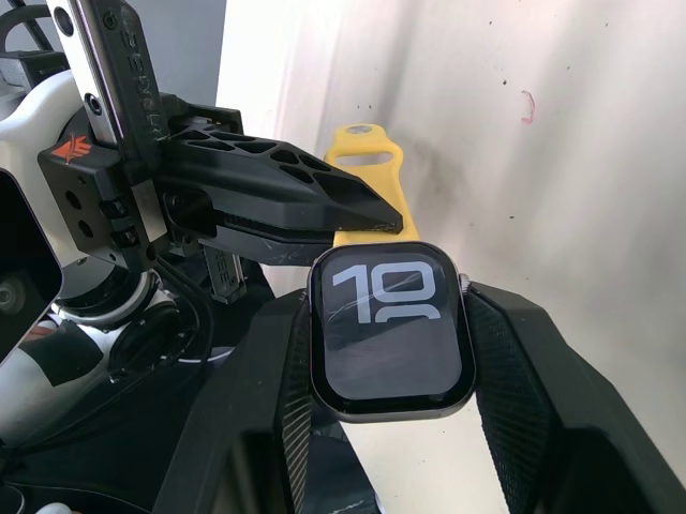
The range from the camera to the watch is 9cm.
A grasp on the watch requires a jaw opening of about 3cm.
